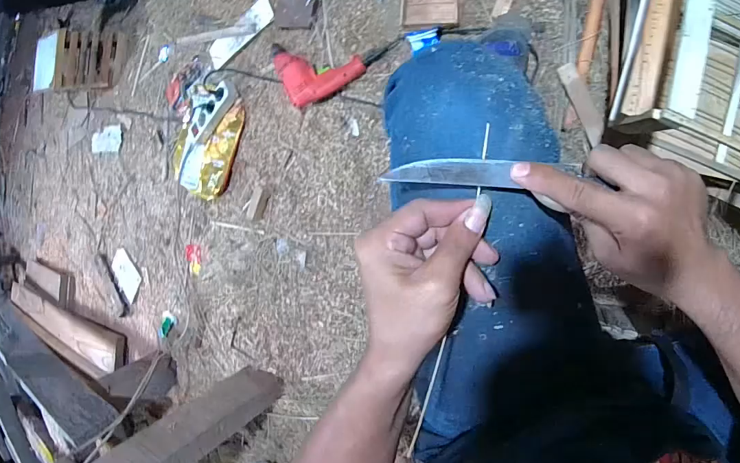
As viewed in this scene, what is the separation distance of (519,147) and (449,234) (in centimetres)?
7.9

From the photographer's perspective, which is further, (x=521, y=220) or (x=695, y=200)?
(x=521, y=220)

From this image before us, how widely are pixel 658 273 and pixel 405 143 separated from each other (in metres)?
0.202

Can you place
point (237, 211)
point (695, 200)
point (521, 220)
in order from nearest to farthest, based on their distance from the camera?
point (695, 200), point (521, 220), point (237, 211)

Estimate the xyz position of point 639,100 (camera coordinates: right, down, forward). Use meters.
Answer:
(0.263, -0.137, 0.347)

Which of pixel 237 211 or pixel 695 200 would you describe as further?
pixel 237 211

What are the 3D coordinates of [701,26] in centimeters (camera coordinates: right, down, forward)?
(25.6, -17.6, 23.4)

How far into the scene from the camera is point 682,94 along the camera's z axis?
253 mm

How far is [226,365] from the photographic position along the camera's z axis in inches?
44.50

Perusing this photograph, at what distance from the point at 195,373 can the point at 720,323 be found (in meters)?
1.303

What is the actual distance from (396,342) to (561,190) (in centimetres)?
14.8

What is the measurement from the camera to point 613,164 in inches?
9.41

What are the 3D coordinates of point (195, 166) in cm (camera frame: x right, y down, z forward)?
(-49.3, -17.7, 110.2)

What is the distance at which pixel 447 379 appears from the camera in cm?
37.4

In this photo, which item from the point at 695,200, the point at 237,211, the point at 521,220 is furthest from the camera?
the point at 237,211

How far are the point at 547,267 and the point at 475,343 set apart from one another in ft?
0.290

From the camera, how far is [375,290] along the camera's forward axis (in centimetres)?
27.9

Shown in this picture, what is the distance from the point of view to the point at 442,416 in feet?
1.346

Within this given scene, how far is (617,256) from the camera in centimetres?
24.1

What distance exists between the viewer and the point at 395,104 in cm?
33.0

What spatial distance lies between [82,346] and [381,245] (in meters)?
1.707

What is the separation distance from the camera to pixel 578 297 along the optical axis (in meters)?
0.366
